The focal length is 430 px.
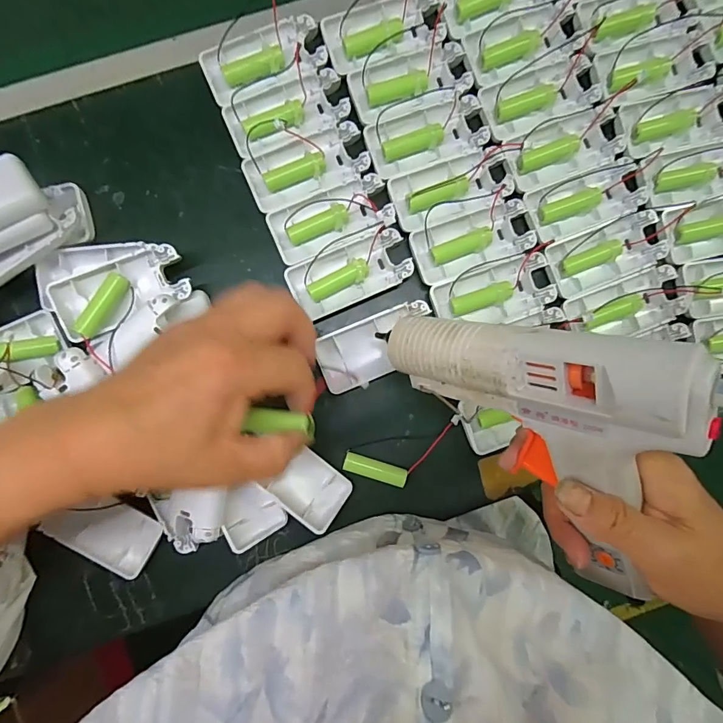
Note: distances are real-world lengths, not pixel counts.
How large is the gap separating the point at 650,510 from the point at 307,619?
0.18m

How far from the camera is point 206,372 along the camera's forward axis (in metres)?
0.20

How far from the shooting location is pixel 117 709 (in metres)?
0.17

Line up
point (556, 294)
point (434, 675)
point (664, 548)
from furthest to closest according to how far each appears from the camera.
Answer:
point (556, 294) → point (664, 548) → point (434, 675)

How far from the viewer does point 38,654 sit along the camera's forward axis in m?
0.42

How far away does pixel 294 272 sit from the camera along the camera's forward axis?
0.33 m

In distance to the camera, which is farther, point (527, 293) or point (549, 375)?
point (527, 293)

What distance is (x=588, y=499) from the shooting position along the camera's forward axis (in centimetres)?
22.2

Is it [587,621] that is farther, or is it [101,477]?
[587,621]

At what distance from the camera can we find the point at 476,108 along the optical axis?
1.111ft

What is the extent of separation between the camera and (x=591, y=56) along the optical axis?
33.9cm

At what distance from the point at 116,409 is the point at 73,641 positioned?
0.41 m

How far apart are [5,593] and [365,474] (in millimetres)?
264

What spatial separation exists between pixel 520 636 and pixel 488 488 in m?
0.13

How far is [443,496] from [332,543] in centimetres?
9.9

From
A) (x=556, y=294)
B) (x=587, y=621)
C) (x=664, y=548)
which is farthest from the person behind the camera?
(x=556, y=294)

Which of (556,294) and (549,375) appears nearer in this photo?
(549,375)

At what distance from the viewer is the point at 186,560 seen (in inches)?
13.29

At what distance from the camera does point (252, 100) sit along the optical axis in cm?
33.6

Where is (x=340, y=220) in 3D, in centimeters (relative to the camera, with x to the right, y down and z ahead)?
(-1.6, -11.1, 33.7)

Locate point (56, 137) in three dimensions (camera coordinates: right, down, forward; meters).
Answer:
(-0.242, -0.178, 0.341)

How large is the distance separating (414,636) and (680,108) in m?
0.43

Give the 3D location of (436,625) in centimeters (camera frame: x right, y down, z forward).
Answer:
(3.3, 11.8, 19.2)
